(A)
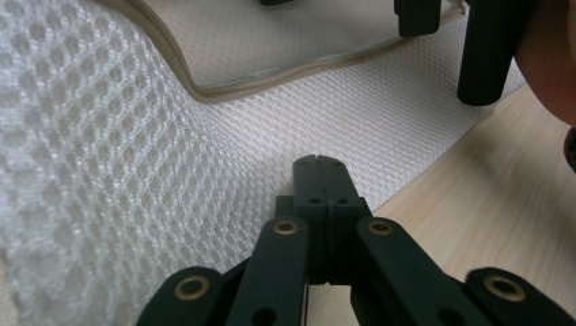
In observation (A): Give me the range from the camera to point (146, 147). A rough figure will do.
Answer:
Looking through the camera, point (146, 147) is about 0.09 m away.
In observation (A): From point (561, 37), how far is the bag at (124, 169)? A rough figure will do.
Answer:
Between point (561, 37) and the bag at (124, 169), the distance is 0.18 m.
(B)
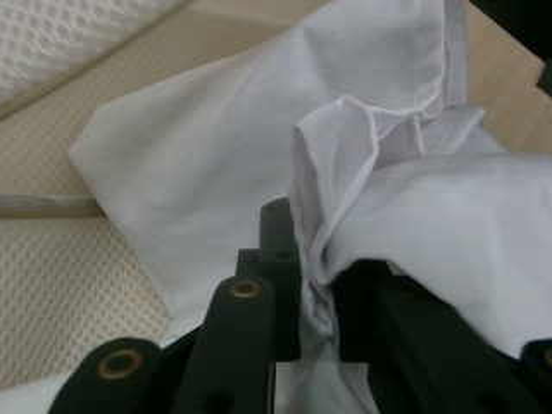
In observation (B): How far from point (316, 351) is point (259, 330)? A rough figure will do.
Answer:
Measured point to point, point (259, 330) and point (316, 351) are 0.03 m apart.
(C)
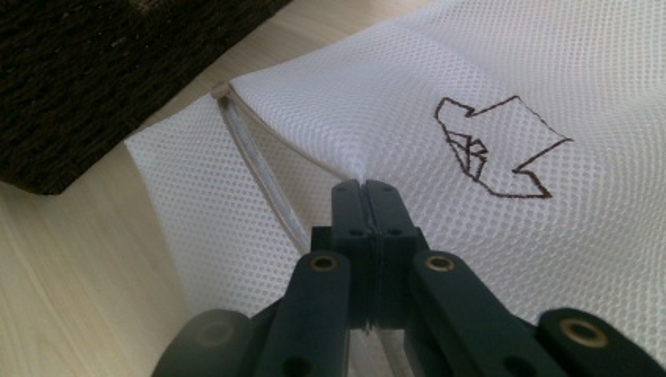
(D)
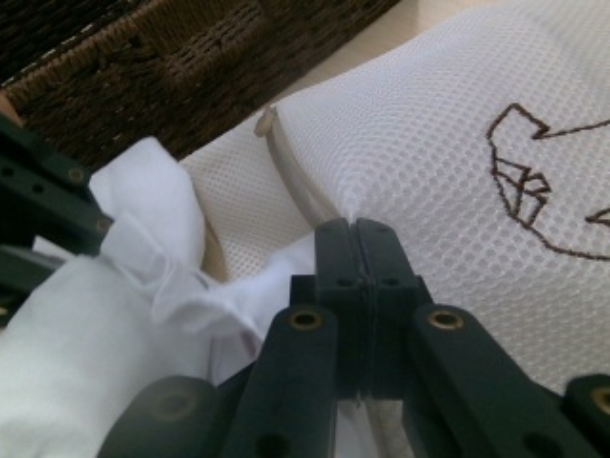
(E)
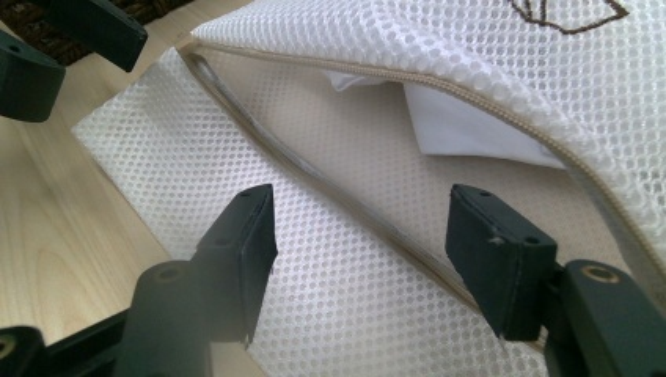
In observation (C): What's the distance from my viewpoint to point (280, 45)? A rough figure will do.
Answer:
Relative to the camera, point (280, 45) sits at a depth of 0.29 m.
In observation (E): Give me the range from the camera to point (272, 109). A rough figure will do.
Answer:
The distance from the camera to point (272, 109) is 0.19 m.
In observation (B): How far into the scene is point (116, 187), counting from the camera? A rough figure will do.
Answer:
Relative to the camera, point (116, 187) sits at a depth of 0.18 m.
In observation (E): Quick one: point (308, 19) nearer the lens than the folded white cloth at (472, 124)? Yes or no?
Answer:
Yes.
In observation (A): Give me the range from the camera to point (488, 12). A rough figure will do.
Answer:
The camera is separated from point (488, 12) by 0.14 m.
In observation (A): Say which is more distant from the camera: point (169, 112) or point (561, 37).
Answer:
Between point (169, 112) and point (561, 37), the object deeper in the scene is point (561, 37).
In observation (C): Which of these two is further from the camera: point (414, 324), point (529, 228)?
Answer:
Of point (414, 324) and point (529, 228), the one farther from the camera is point (529, 228).
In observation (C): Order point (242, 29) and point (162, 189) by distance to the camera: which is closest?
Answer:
Comparing point (242, 29) and point (162, 189), the smaller distance from the camera belongs to point (162, 189).
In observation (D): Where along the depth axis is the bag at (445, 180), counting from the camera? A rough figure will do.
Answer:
The bag at (445, 180) appears at a camera distance of 0.14 m.
